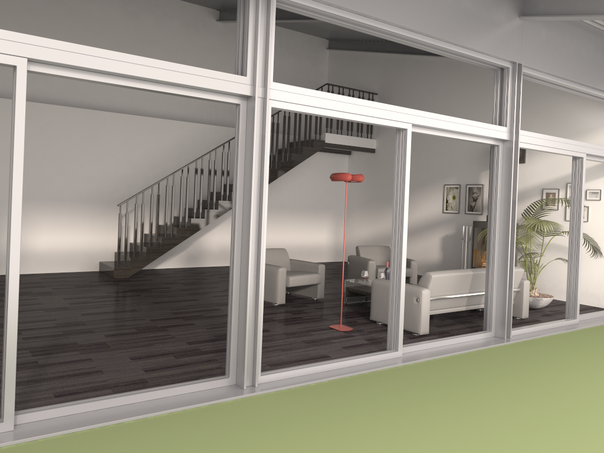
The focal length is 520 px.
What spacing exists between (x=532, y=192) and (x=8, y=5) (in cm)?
1011

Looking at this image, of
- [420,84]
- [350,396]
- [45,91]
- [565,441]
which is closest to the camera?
[565,441]

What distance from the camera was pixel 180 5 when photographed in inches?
457

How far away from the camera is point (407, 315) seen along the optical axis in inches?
232

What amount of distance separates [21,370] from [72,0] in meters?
8.50

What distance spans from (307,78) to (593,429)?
11.4 metres

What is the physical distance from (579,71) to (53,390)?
6.62m

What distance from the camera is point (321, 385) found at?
412cm

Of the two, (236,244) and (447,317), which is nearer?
(236,244)

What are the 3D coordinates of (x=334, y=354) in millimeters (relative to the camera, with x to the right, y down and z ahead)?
(313, 1415, 5001)

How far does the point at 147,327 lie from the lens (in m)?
5.73

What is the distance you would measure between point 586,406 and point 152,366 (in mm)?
3426

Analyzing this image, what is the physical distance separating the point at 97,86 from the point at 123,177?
214 centimetres

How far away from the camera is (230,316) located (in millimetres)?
3997

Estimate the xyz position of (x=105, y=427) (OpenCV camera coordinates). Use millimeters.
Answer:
(-1211, 1365, 3218)

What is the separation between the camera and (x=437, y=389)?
414cm

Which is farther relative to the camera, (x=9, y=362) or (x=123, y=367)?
(x=123, y=367)

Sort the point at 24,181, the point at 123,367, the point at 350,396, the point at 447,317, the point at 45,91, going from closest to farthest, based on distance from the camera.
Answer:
the point at 350,396
the point at 123,367
the point at 447,317
the point at 24,181
the point at 45,91

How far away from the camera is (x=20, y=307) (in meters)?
6.50

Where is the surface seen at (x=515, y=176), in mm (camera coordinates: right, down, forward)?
(2384, -330, 5828)

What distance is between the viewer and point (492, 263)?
5.86 metres

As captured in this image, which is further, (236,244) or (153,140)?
(153,140)

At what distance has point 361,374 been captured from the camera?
4437mm
